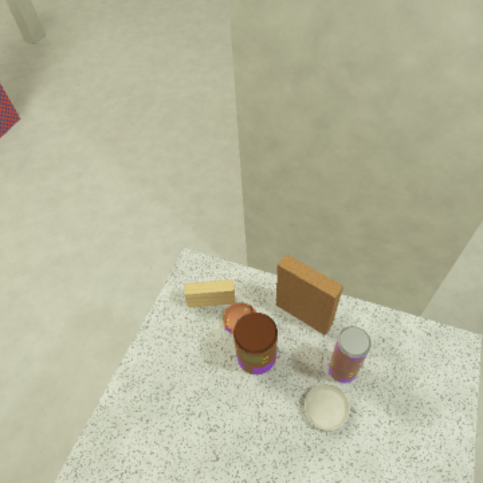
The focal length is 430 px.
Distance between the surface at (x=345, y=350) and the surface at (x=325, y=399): 14 centimetres
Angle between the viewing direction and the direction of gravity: 36°
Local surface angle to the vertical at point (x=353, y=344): 90°
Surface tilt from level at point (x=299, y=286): 89°
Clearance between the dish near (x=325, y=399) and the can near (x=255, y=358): 8 centimetres
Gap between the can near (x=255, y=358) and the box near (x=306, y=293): 7 centimetres
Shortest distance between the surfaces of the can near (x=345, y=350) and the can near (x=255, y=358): 10 centimetres
